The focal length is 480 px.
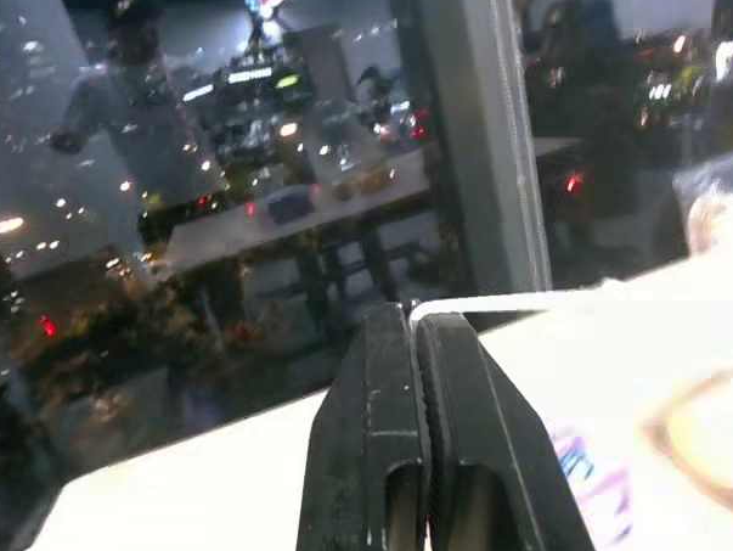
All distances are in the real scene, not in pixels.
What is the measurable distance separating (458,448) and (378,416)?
11 millimetres

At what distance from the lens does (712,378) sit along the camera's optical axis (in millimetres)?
349

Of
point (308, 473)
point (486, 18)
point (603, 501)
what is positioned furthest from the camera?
point (486, 18)

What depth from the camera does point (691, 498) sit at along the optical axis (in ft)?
0.95

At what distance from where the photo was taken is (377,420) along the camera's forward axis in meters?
0.07

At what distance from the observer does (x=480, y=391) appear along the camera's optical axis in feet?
0.23

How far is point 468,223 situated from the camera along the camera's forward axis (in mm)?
902

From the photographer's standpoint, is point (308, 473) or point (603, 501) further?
point (603, 501)

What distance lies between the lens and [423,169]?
2.799ft

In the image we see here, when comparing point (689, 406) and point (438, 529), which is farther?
point (689, 406)

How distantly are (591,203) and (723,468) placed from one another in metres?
0.70

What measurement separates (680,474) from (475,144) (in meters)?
0.66

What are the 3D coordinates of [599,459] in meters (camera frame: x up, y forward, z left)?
(-0.099, 0.255, -0.125)

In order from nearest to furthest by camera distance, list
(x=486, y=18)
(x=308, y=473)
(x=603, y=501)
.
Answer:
(x=308, y=473) < (x=603, y=501) < (x=486, y=18)

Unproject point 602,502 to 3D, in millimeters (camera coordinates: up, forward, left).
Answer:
(-120, 250, -124)

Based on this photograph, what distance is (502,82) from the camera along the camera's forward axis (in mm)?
820

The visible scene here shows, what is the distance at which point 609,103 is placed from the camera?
87.2 cm

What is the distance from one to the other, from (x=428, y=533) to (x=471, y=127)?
851mm

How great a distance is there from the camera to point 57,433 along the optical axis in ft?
2.82

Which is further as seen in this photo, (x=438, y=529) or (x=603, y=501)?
(x=603, y=501)

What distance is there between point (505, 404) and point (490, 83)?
0.86 meters

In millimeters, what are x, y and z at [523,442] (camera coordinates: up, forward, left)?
(-22, 63, -21)

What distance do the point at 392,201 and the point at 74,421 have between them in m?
0.70
